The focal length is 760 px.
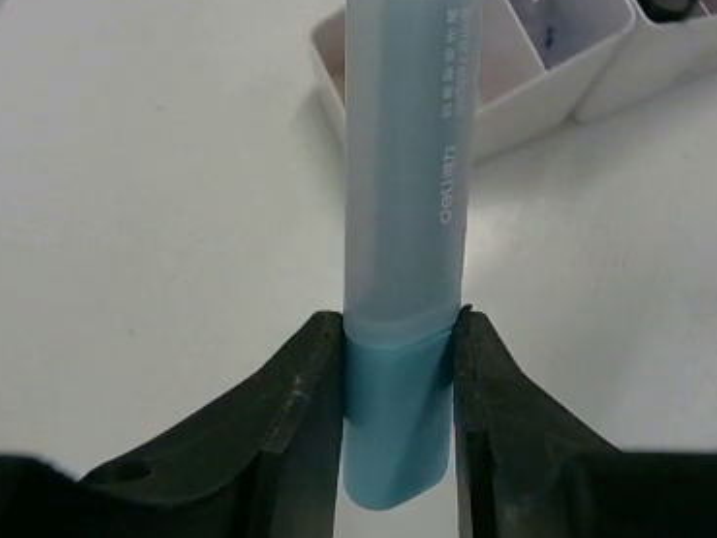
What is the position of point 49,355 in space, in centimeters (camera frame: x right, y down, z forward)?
(-18.0, 5.0, 45.9)

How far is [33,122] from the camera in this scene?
19.38 inches

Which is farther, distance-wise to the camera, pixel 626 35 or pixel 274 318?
pixel 274 318

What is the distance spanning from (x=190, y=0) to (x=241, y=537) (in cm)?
49.7

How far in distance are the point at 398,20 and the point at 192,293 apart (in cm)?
38.3

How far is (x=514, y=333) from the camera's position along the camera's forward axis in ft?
1.493

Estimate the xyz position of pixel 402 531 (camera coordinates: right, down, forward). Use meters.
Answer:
(0.025, 0.149, 0.435)

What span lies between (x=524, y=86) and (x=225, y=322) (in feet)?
0.728

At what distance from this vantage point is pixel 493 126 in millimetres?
413

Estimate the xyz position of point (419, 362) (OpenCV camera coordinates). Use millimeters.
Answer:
(10, 16, 127)

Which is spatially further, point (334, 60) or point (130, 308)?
point (130, 308)

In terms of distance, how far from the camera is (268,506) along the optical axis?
0.262ft

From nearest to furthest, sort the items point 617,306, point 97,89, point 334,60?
1. point 334,60
2. point 617,306
3. point 97,89

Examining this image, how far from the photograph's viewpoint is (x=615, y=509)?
0.036 meters

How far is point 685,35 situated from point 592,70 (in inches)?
2.20

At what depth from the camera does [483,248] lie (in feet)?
1.545

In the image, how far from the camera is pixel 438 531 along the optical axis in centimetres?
43.4

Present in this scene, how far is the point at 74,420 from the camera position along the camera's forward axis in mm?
451

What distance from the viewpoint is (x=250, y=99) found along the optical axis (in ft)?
1.621

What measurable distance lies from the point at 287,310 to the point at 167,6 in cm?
22.2

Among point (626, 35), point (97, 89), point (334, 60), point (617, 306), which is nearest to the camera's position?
point (626, 35)

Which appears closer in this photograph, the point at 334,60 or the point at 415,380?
the point at 415,380

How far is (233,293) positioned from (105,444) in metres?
0.111
